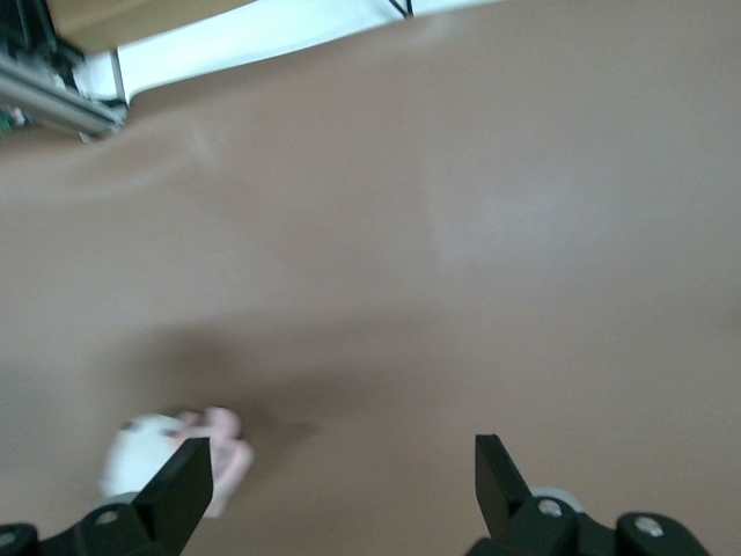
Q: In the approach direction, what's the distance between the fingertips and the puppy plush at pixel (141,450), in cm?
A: 32.2
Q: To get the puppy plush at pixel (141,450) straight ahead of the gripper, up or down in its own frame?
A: down
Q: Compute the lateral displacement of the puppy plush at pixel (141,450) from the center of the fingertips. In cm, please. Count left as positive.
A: +24.7
